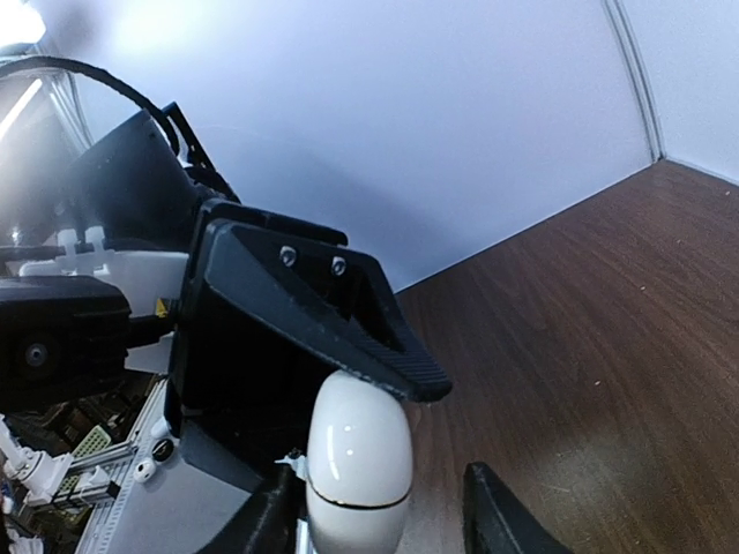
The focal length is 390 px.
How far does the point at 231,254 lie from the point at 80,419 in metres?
2.915

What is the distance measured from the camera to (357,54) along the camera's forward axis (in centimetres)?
57.4

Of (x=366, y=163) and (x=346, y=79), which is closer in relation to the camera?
(x=346, y=79)

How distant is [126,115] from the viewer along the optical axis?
1.913 ft

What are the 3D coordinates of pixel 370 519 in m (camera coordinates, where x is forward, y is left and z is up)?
(0.077, 0.001, -0.056)

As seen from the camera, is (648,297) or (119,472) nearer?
(648,297)

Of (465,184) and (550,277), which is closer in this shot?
(550,277)

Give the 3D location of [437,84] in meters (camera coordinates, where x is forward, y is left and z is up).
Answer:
(0.601, -0.104, 0.318)

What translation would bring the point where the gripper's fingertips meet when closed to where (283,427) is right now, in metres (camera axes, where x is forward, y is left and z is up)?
(0.043, 0.036, -0.002)

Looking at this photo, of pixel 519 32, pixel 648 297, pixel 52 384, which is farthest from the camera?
pixel 519 32

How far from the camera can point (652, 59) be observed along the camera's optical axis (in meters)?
0.523

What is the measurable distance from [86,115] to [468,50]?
0.719 m

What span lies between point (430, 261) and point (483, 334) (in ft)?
0.872

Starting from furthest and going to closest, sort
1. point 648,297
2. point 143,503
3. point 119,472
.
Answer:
point 119,472 > point 143,503 > point 648,297

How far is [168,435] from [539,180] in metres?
0.859

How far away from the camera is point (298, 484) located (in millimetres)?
89

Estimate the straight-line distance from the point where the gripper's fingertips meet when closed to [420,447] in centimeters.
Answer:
33.2

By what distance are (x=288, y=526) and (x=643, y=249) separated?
0.553 m

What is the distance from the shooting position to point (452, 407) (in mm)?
420

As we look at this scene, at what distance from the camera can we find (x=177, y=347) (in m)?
0.131

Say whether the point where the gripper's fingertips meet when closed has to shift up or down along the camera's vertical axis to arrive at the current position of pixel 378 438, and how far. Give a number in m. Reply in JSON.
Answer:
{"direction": "up", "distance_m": 0.017}

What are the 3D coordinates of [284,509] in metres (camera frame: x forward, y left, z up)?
(0.074, 0.020, -0.052)

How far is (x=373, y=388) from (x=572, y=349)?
379mm

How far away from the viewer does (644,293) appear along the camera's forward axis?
0.396 metres

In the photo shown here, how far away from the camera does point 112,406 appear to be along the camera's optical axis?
2.733 m

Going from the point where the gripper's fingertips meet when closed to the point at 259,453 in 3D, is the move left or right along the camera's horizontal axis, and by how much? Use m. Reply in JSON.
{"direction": "left", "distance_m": 0.041}

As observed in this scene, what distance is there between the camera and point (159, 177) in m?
0.165
